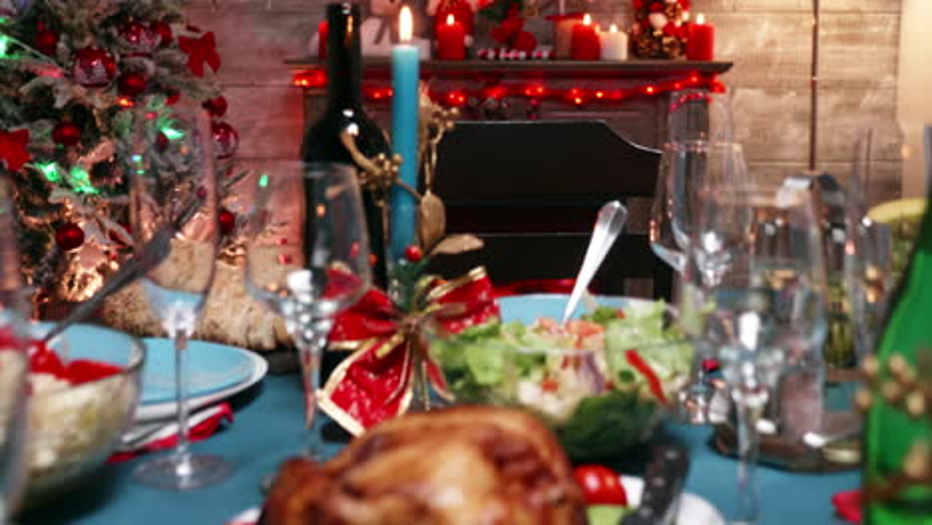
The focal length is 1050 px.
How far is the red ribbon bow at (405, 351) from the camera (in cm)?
90.4
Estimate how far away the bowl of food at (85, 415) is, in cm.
68.0
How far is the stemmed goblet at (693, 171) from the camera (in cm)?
106.0
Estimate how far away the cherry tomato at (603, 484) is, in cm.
64.4
